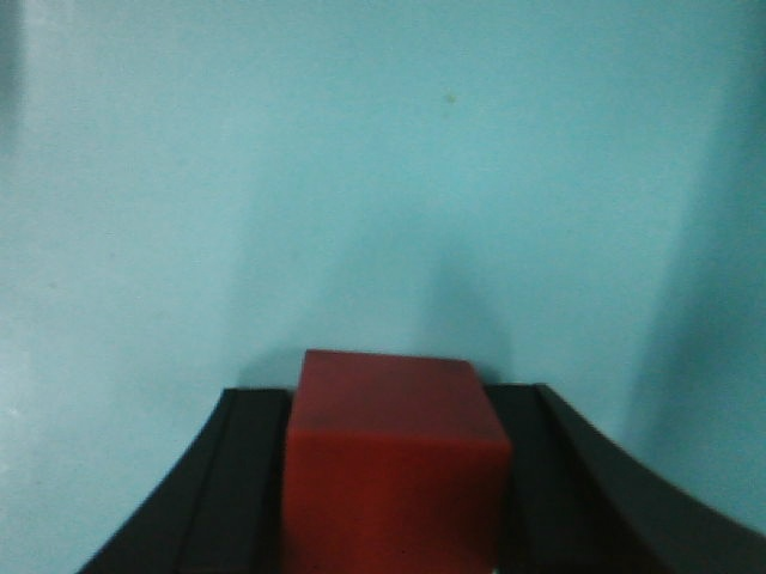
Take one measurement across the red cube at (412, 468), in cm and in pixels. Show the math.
True size ~ 3.5 cm
Endpoints: (284, 460), (507, 475)
Apparent size = sqrt((507 - 284)**2 + (475 - 460)**2) = 224 px
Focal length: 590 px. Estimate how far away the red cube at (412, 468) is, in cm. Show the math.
Depth = focal length * true size / apparent size = 590 * 3.5 / 224 = 9.2 cm
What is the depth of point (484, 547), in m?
0.098
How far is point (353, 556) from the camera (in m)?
0.096
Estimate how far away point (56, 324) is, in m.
0.127
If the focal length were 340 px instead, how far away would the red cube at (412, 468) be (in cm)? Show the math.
Depth = focal length * true size / apparent size = 340 * 3.5 / 224 = 5.3 cm
